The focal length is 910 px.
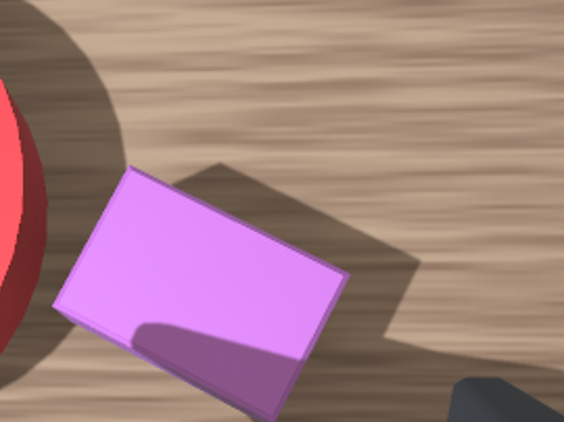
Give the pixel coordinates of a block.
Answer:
(201, 295)

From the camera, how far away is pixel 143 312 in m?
0.152

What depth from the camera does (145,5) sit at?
0.631ft

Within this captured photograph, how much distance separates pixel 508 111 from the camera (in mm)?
192

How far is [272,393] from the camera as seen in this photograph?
0.151m

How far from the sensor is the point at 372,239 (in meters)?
0.183

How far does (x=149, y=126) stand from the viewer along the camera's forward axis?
186mm
